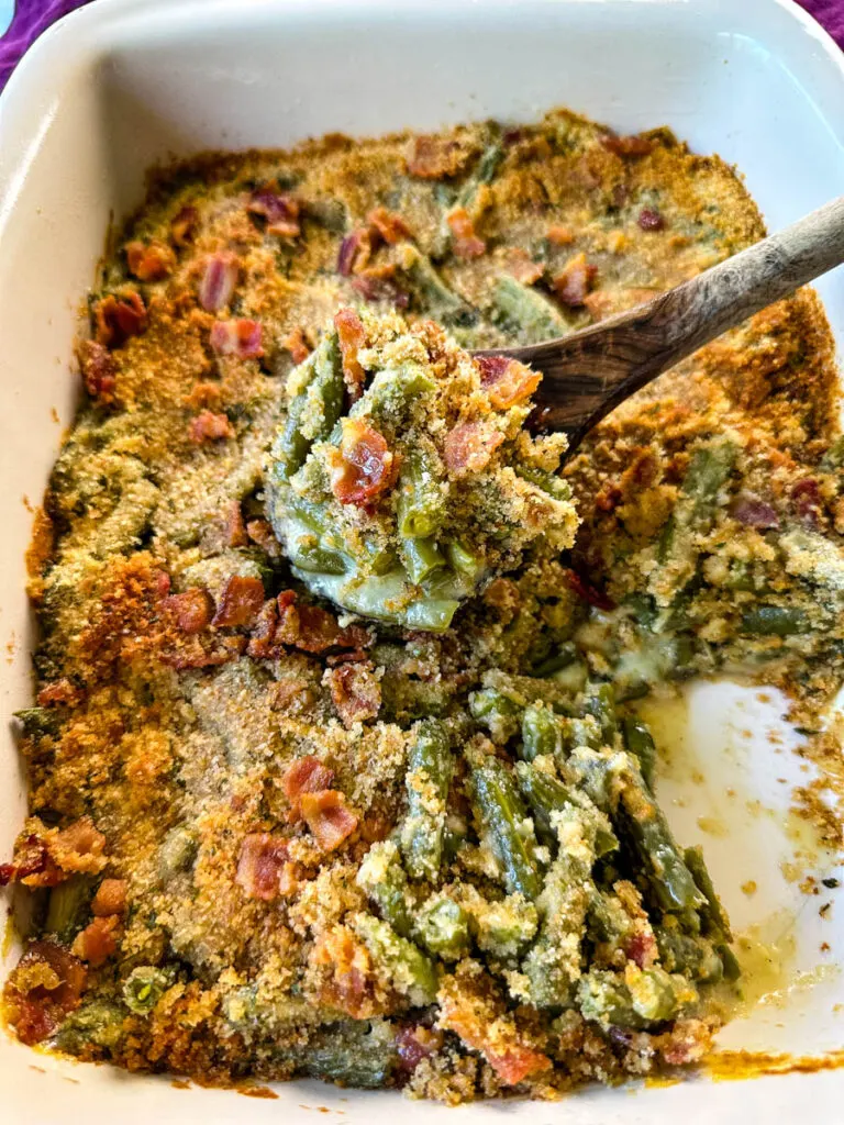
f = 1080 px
Depth to the bacon piece near x=345, y=972, please. Answer in a sentence.
The distance between the camera and the bacon piece near x=345, y=972 comes out to 24.1 centimeters.
Which sits further from the lens, the surface at x=515, y=160 or the surface at x=481, y=458? Answer in a sentence.
Ranking the surface at x=481, y=458 and the surface at x=515, y=160 by depth, the farther comes out as the surface at x=515, y=160.
What distance is the green bean near x=426, y=799 from the camera at? Answer in a sentence.
The green bean near x=426, y=799 has a depth from the camera of 26.1 centimeters.
